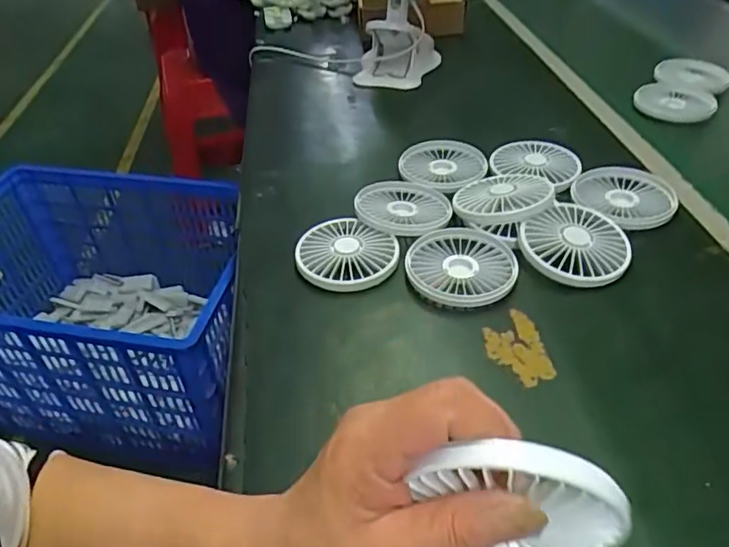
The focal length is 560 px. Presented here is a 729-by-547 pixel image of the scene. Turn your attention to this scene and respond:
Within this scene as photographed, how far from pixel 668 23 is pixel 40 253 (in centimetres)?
150.9

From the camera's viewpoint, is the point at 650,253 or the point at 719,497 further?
the point at 650,253

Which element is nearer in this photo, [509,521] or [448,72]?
[509,521]

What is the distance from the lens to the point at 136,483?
0.972 ft

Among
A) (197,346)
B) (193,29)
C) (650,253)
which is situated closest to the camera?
(650,253)

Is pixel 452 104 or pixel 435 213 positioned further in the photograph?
pixel 452 104

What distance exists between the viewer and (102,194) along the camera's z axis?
116.5 cm

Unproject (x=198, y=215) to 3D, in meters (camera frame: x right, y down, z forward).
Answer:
(-0.373, -0.130, 1.244)

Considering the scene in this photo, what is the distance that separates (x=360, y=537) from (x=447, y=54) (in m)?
0.79

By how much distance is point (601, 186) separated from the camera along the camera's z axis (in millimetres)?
564

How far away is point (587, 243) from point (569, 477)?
30.6 cm

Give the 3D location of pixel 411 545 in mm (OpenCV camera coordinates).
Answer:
(17, 97, 201)

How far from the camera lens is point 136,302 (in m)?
1.29

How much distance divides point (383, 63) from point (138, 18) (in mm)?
947

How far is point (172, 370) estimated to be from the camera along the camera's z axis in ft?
2.99

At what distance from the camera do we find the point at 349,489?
0.672 ft

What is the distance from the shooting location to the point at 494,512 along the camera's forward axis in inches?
7.73

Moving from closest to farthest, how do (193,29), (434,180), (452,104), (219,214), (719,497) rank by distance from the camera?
1. (719,497)
2. (434,180)
3. (452,104)
4. (193,29)
5. (219,214)

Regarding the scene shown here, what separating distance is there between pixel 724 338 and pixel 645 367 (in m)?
0.07

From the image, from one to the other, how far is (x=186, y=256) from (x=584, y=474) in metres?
1.25

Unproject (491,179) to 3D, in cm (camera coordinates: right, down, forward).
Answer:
(12.5, -9.3, 55.6)

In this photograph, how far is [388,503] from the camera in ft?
0.69

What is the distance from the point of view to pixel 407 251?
1.577 feet
